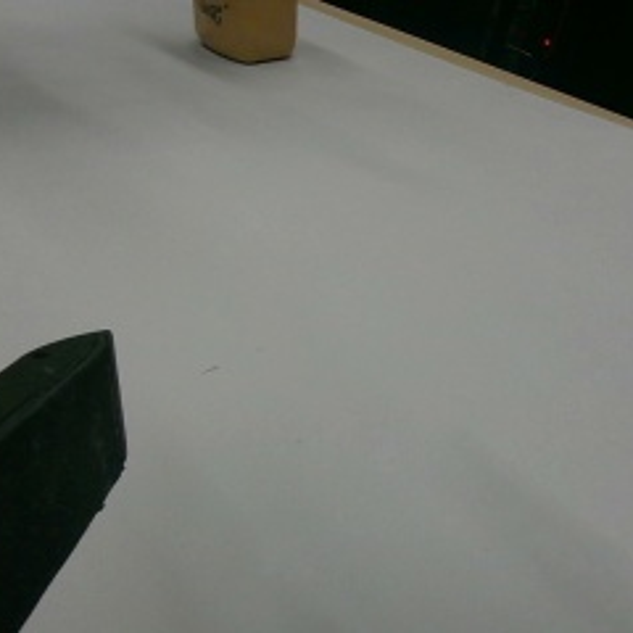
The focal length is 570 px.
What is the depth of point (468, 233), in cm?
28.5
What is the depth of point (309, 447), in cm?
17.7
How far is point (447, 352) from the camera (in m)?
0.22
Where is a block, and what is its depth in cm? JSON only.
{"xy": [246, 27], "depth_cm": 42.0}
